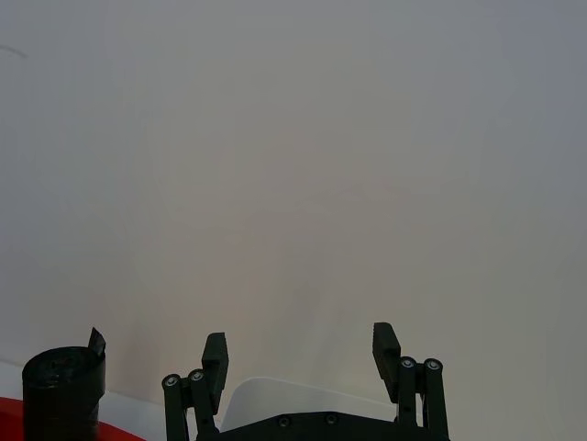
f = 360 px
(1) How far away does the surface at [84, 248] sit from the point where this was shot?
(A) 360 millimeters (B) 246 millimeters
Solution: A
(2) the camera and the surface at [311, 96] less than 200 millimeters apart?
(A) No (B) Yes
Solution: A
(3) what is distance of the surface at [445, 288] to the camera
(A) 156 millimeters (B) 316 millimeters
Solution: B
(4) how much behind the surface at [494, 91] is the surface at [159, 197]
(A) 38 millimeters (B) 11 millimeters (C) 70 millimeters (D) 20 millimeters
Solution: C
(5) Is the surface at [69, 186] more distant from the camera than 440 millimeters?
(A) No (B) Yes
Solution: A
(6) So how far away from us is the surface at [15, 210] in this picture?
(A) 89 millimeters (B) 178 millimeters (C) 357 millimeters
Solution: C
(7) The surface at [69, 186] and the surface at [15, 210]: distance?
(A) 33 millimeters (B) 71 millimeters
Solution: B
